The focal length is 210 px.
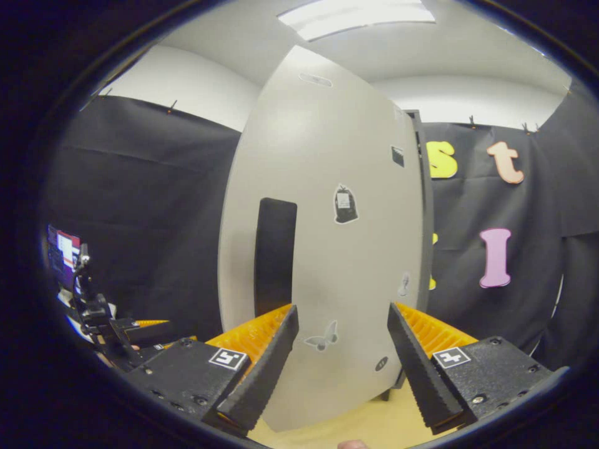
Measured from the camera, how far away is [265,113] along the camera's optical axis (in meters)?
0.186

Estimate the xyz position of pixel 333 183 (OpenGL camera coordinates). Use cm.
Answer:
(3.9, 5.5, -22.9)

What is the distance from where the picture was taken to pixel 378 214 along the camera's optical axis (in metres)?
0.268

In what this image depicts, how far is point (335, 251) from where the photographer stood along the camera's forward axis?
8.79 inches

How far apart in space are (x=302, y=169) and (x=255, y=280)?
0.442ft

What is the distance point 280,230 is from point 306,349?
0.156 m

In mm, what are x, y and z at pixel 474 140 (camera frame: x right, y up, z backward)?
(820, 494, -612)

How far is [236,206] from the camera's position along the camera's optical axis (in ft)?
0.550

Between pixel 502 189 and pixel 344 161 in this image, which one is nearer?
pixel 344 161

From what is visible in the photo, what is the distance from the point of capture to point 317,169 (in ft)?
0.716

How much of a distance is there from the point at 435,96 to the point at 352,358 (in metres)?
1.798

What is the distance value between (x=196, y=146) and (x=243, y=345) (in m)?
1.282

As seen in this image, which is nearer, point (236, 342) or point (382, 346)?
point (236, 342)

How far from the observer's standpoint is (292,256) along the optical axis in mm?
193

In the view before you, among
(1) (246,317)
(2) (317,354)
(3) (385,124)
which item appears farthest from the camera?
(3) (385,124)

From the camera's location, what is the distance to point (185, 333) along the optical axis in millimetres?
914

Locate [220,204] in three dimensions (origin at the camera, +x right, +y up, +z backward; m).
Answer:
(-0.486, 0.139, -1.155)

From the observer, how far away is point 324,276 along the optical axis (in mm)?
212

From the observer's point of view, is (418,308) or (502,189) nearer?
(418,308)

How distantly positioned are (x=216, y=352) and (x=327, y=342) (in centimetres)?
17.9

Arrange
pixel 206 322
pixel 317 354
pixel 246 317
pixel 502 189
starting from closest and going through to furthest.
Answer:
pixel 246 317, pixel 317 354, pixel 502 189, pixel 206 322

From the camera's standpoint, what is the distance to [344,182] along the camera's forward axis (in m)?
0.238

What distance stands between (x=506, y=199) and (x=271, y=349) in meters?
0.991
